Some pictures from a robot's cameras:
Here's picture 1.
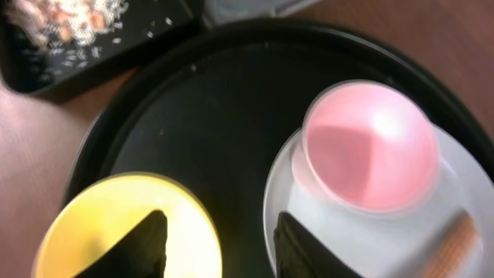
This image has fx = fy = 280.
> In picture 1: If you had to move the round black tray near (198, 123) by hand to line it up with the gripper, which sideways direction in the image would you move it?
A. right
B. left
A
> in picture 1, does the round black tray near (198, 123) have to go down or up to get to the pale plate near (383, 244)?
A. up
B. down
B
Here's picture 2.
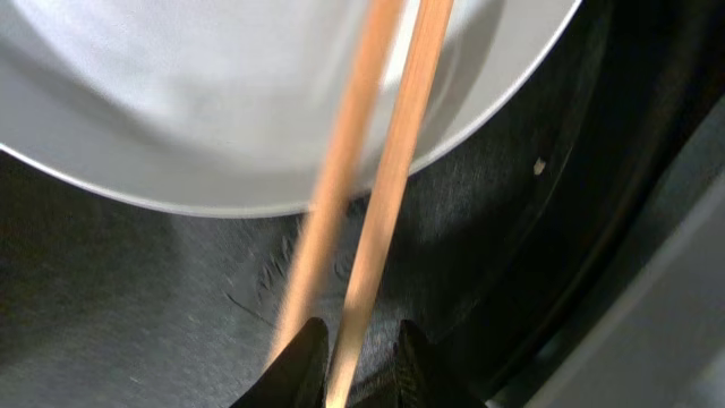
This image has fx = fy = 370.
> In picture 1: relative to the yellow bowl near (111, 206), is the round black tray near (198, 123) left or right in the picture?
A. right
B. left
A
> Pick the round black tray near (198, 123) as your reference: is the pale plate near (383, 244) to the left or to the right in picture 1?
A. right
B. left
A
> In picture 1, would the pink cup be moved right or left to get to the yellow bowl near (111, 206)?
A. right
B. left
B
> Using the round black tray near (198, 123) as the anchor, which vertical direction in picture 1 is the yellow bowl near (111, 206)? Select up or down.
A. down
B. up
A
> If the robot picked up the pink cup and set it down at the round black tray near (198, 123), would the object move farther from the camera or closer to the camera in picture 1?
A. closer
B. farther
B
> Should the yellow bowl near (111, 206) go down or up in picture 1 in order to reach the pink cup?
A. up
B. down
A
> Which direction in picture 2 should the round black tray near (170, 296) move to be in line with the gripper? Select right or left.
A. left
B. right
B
